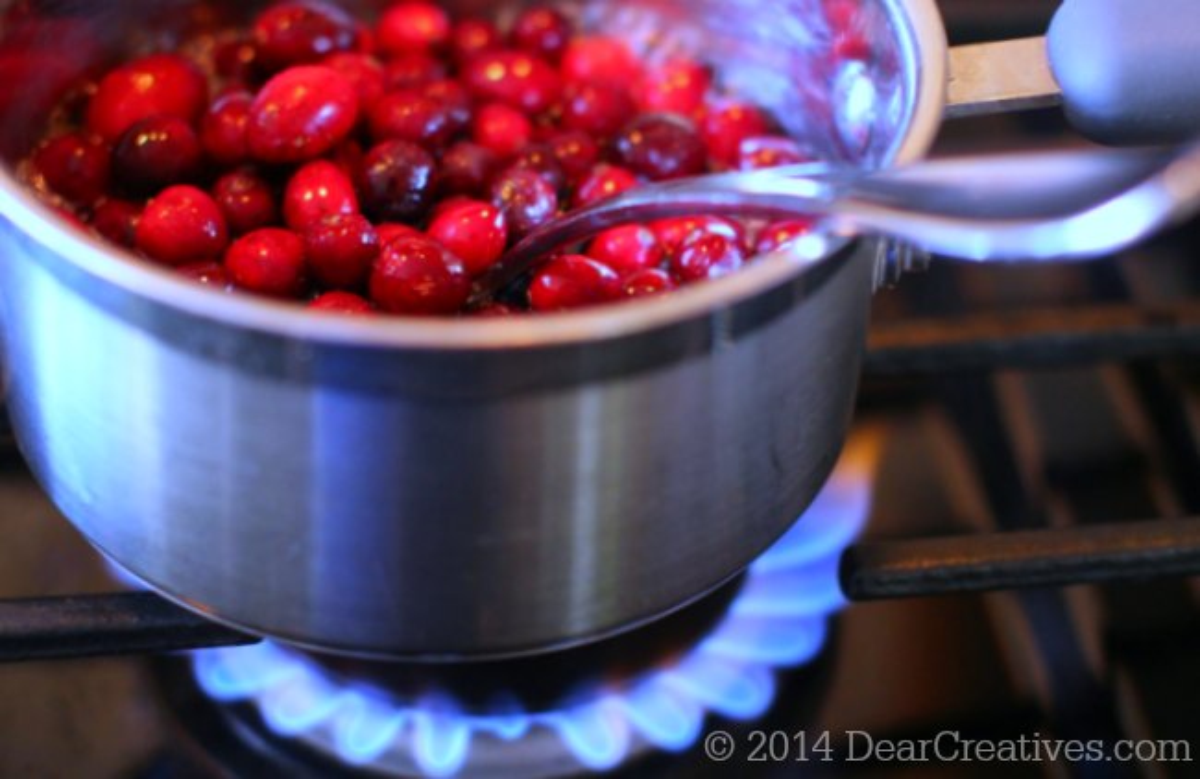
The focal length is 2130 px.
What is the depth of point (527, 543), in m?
0.276
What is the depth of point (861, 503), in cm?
36.2
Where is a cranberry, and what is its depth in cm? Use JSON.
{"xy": [146, 95], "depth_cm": 34.8}
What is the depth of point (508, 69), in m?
0.369
